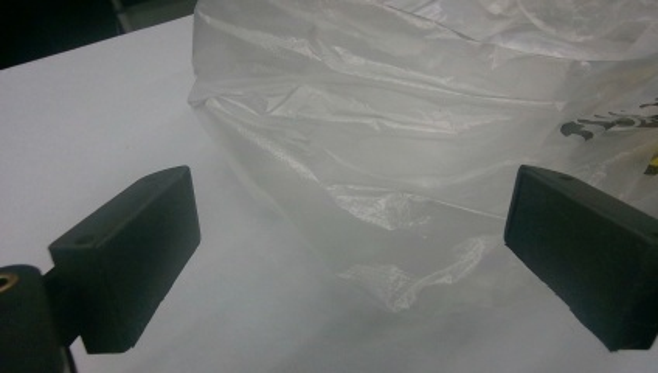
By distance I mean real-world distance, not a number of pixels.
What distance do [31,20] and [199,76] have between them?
1.741 meters

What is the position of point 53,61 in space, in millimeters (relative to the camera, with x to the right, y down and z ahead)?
(-266, -121, 322)

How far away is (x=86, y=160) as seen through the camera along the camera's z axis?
0.206 m

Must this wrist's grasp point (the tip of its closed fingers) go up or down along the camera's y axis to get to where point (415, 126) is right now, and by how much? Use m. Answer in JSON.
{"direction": "up", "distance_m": 0.024}

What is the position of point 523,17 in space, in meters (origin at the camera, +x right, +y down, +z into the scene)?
(0.169, -0.147, 0.291)

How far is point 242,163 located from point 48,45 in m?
1.785

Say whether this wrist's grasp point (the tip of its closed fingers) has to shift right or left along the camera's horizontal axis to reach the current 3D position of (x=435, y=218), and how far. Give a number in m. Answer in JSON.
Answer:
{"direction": "right", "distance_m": 0.024}

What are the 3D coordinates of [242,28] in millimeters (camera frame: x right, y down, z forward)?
(-33, -61, 129)

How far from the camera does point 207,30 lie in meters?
0.138

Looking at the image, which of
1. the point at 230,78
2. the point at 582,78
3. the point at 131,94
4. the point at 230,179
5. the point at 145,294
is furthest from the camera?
the point at 131,94

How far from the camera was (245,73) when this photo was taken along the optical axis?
0.136 meters

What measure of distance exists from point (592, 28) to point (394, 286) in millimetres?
291

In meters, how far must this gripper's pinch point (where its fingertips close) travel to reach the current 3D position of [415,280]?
0.034

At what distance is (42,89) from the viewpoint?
280 millimetres

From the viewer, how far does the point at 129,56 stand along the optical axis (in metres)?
0.318

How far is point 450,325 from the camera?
0.124m

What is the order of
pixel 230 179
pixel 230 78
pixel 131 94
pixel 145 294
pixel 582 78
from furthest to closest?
pixel 131 94, pixel 230 179, pixel 230 78, pixel 582 78, pixel 145 294

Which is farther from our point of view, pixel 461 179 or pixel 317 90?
pixel 461 179

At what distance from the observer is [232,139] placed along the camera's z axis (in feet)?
0.430

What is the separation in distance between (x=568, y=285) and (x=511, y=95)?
6.9 centimetres

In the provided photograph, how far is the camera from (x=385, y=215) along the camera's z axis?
0.107 metres

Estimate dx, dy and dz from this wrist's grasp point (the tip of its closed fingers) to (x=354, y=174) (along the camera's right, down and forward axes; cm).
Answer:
(0.2, -0.7, 4.0)

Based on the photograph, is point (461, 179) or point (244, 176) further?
point (461, 179)

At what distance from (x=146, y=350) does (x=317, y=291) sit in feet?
0.219

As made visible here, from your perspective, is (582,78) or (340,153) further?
(340,153)

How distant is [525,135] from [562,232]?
0.236ft

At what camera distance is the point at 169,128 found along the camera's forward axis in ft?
0.743
